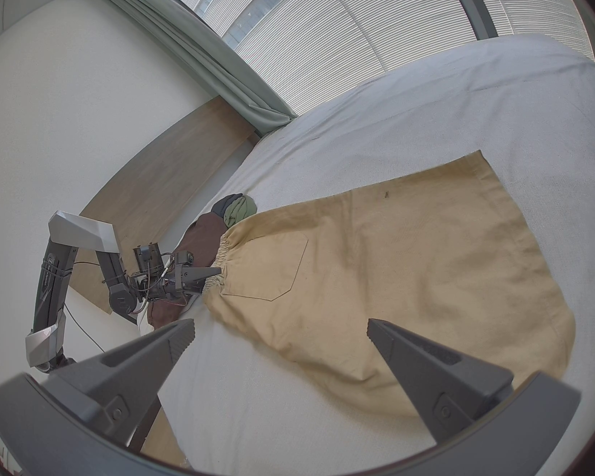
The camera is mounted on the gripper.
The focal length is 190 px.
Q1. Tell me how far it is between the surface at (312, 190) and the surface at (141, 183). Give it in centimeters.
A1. 90.5 cm.

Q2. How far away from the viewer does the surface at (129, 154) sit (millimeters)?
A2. 702 mm.

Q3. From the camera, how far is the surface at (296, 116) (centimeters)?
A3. 112.7 cm.

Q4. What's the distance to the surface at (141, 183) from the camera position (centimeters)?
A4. 73.1 cm.

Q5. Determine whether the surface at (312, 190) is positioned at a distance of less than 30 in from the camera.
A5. Yes.

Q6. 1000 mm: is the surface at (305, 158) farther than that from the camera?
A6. No.

